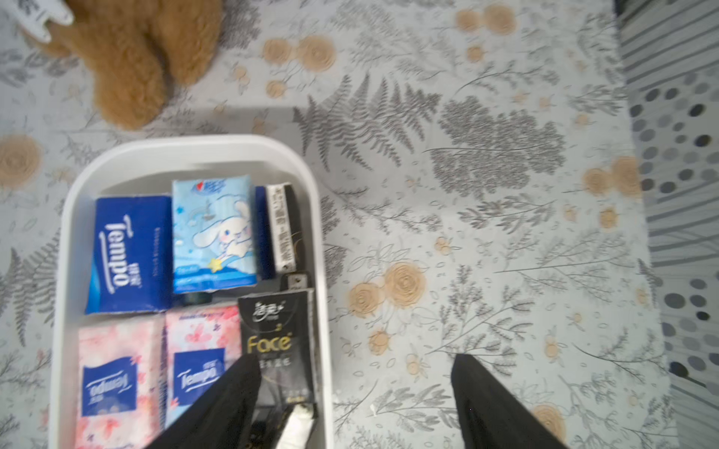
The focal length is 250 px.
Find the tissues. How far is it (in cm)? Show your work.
Pixel: (130, 253)
Edge pixels: (128, 197), (130, 312)
Size in the image = √((130 - 128)² + (312 - 197)²) = 115 px
Physical size ≈ 7.0 cm
Distance from the camera = focal length × physical size / size in the image = 250 × 7.0 / 115 = 15.2 cm
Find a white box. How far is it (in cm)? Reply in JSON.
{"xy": [195, 148], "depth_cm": 17.6}
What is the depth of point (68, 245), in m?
0.160
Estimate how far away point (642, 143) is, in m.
0.289
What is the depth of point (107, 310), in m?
0.159
